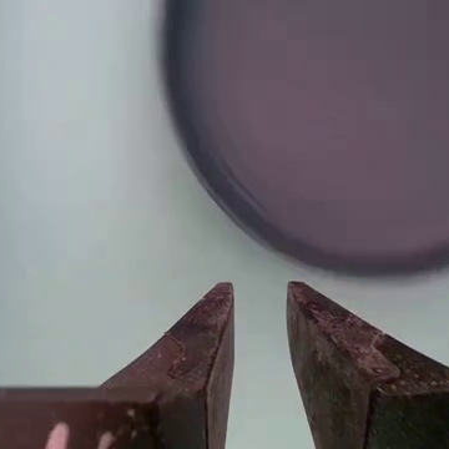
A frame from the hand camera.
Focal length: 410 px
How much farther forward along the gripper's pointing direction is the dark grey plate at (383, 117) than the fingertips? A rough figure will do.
About 10cm.
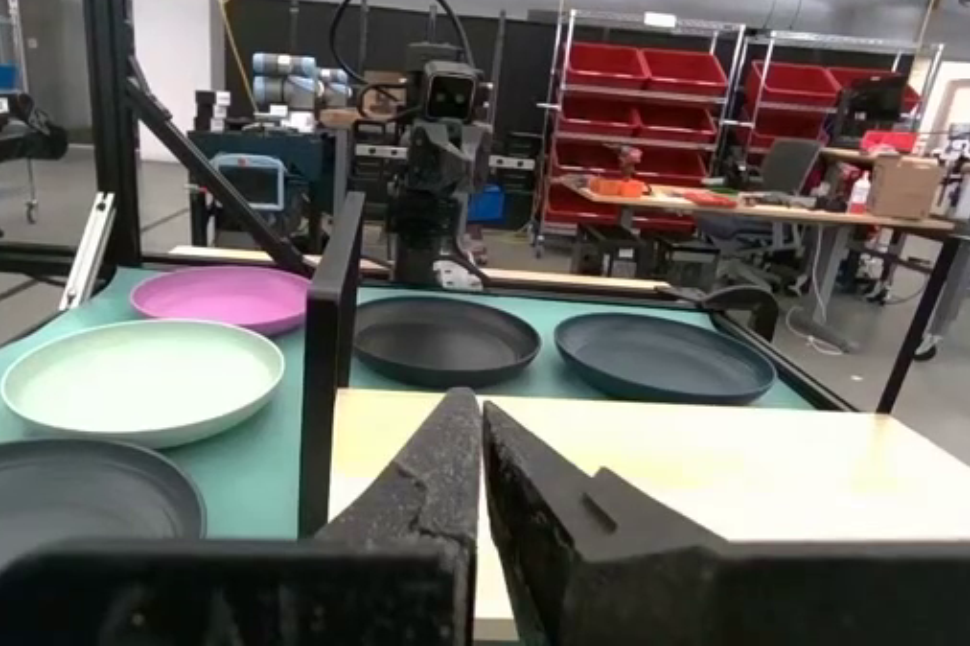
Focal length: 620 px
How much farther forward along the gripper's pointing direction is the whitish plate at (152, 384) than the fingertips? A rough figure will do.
About 34cm.
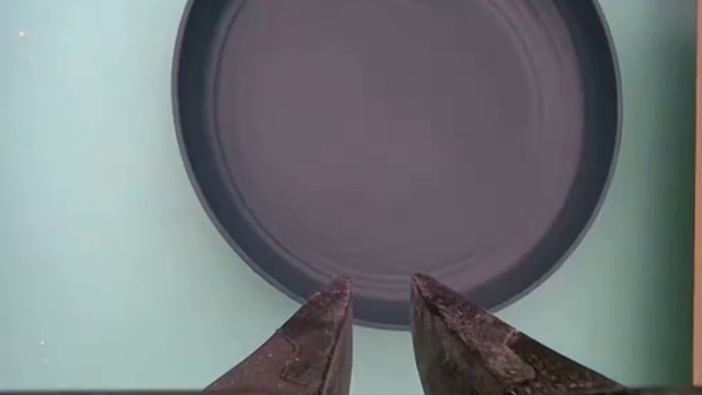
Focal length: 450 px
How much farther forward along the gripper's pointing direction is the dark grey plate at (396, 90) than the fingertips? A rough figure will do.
About 11cm.
